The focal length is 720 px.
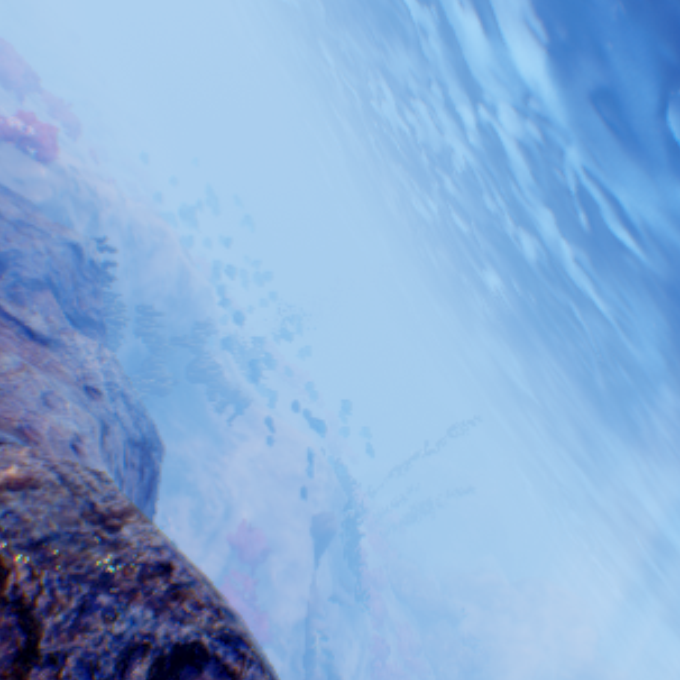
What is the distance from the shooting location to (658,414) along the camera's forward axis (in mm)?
19688

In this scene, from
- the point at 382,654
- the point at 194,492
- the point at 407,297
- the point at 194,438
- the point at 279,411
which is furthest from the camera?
the point at 407,297

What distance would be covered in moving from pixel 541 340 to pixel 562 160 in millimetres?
12377

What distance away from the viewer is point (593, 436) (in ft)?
93.7

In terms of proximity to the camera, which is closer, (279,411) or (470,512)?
(279,411)

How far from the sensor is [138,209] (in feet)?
71.1

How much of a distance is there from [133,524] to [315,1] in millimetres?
34001

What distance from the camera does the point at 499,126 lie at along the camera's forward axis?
19289 mm

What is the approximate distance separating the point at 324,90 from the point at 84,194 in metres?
33.3

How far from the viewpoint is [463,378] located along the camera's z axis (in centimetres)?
6224

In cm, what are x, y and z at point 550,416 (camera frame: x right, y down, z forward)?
(1052, 383, 3463)

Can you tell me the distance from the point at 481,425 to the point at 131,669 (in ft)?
232

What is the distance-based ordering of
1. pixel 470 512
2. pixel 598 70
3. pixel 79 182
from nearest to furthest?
pixel 598 70 < pixel 79 182 < pixel 470 512

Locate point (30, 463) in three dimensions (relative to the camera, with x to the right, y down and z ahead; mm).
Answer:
(-1323, 542, 3192)

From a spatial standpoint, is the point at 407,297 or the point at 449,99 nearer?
the point at 449,99

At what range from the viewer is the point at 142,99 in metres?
80.6

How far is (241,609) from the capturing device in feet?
57.0

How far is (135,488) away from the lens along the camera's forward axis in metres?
6.77

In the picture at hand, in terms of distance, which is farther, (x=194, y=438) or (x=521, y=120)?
(x=194, y=438)

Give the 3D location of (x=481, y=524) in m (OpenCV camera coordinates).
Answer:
(11.28, 14.55, 55.21)

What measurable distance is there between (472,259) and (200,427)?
15241 millimetres

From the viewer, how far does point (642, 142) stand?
12693mm

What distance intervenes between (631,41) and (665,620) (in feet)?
111
